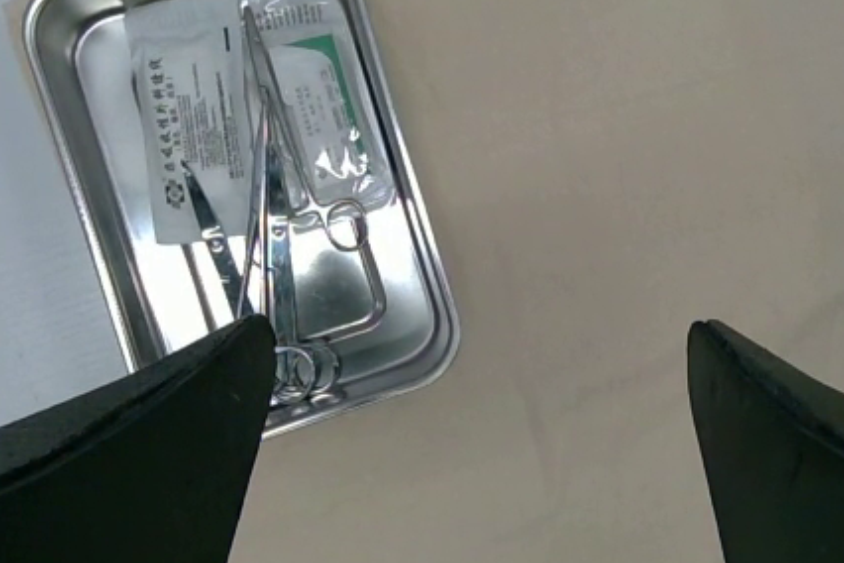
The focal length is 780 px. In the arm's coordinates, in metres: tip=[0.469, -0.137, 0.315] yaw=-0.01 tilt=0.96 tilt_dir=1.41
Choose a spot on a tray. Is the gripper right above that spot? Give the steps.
Tray: pixel (74, 32)
Where the gripper would land: (396, 303)
Gap right in the image ≈ -0.168 m
Gap up in the image ≈ 0.138 m
Image right, in the arm's axes = (cos(yaw), sin(yaw)) = (cos(-0.01), sin(-0.01)) = (1.000, -0.010)
Image up, in the arm's axes = (-sin(yaw), cos(yaw)) = (0.010, 1.000)
Move = gap right × image right + gap up × image up = -0.168 × (1.000, -0.010) + 0.138 × (0.010, 1.000) = (-0.167, 0.140) m
Goal = tip + move = (0.469, -0.137) + (-0.167, 0.140) = (0.302, 0.003) m
Length of the move = √((-0.167)² + 0.140²) = 0.218 m
Lined up (within 0.02 m)? 0.218 ≥ 0.02, so no
